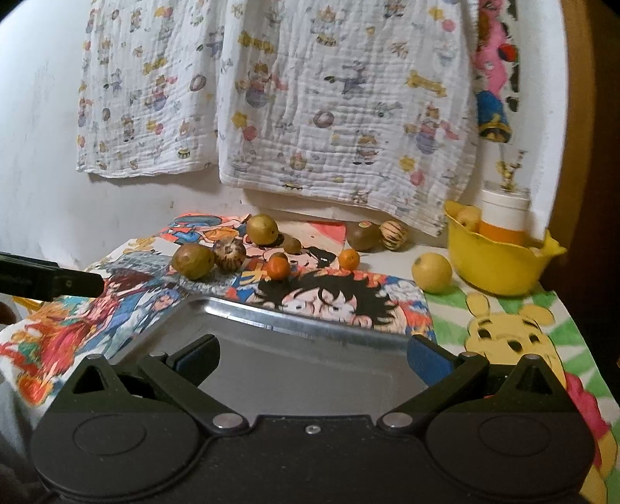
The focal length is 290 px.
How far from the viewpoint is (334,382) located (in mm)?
249

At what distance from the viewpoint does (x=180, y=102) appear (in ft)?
1.575

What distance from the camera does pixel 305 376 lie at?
0.255m

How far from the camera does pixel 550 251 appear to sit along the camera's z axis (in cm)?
35.3

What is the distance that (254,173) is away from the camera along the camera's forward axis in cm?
49.1

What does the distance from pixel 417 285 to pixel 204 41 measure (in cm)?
59.0

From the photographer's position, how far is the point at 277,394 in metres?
0.235

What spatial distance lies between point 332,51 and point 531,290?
0.530 m

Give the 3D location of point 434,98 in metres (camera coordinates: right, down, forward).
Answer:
(0.202, -0.281, 0.394)

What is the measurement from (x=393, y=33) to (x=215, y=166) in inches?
17.23

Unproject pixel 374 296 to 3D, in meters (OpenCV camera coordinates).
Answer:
(0.083, 0.039, 0.384)

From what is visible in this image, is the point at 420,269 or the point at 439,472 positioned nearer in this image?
the point at 439,472

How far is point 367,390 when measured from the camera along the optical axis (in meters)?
0.240

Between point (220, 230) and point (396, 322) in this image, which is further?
point (220, 230)

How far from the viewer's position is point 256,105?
0.442 meters

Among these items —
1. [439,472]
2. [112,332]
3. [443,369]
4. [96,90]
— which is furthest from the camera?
[96,90]

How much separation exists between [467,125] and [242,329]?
46.3 cm
